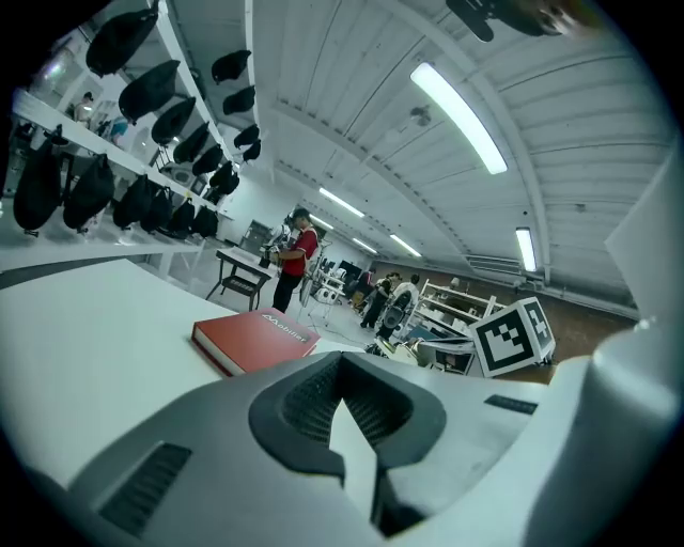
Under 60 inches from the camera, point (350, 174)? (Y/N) N.
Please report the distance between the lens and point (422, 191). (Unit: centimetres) Approximately 248.8 centimetres.
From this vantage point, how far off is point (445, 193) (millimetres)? Looks like 2233 millimetres.
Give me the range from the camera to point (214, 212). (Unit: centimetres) The depth is 123.1 centimetres.
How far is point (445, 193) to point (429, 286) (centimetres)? The distance is about 296.3 centimetres.
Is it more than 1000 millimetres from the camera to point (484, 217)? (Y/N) Y.
